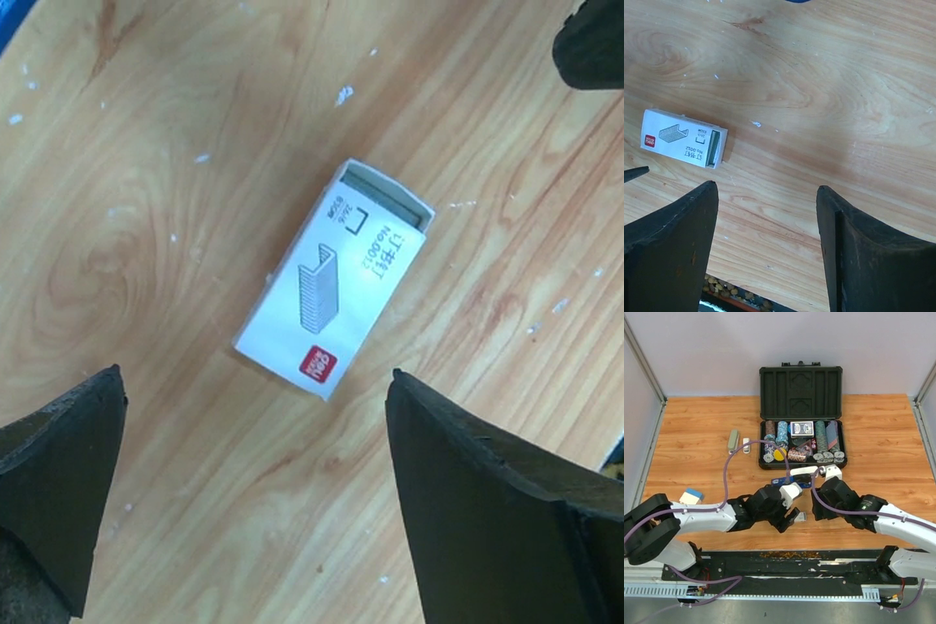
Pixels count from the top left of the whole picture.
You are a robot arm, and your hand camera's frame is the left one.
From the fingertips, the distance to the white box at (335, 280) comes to 3.5 cm.
